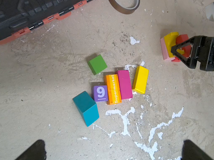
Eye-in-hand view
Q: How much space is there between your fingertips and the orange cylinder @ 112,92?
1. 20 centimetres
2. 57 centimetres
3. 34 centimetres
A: 1
